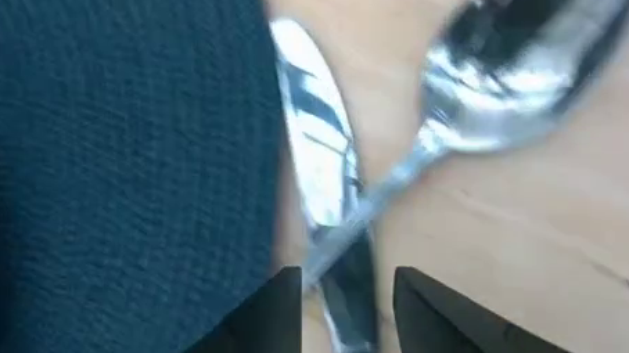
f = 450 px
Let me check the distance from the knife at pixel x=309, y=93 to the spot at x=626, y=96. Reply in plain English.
The straight-line distance between the knife at pixel x=309, y=93 and the spot at x=626, y=96 is 8.8 cm.

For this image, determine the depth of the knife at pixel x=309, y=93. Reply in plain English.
The distance from the camera to the knife at pixel x=309, y=93 is 14.2 cm.

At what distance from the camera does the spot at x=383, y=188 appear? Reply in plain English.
The depth of the spot at x=383, y=188 is 13.5 cm.

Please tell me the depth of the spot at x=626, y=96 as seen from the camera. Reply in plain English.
In this image, the depth of the spot at x=626, y=96 is roughly 12.3 cm.

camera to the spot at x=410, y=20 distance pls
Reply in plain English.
The camera is separated from the spot at x=410, y=20 by 13.7 cm.

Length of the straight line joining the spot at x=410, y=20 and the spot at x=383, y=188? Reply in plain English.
The estimated distance from the spot at x=383, y=188 to the spot at x=410, y=20 is 5.1 cm.

